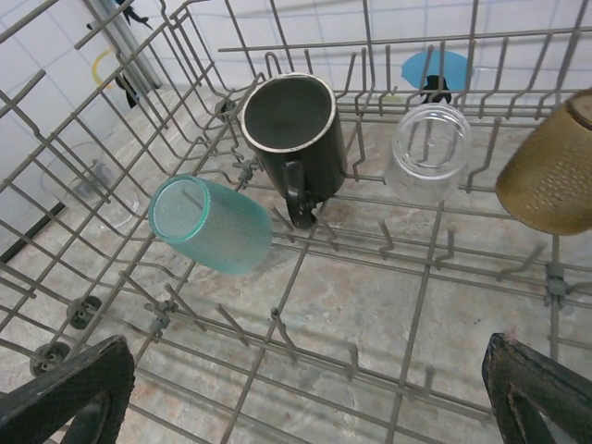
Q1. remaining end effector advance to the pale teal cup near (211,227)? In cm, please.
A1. Roughly 17 cm

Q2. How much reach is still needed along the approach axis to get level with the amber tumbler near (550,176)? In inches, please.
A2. Roughly 6 in

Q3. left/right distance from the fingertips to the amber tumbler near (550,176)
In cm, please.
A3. Right 16 cm

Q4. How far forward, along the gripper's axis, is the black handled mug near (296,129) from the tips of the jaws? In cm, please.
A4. Roughly 22 cm

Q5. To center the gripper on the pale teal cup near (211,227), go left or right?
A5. Left

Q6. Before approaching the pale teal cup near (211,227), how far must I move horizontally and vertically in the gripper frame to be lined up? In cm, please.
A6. Left 7 cm, then down 5 cm

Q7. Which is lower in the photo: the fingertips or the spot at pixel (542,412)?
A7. The spot at pixel (542,412)

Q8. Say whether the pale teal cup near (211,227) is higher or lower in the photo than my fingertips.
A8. Higher

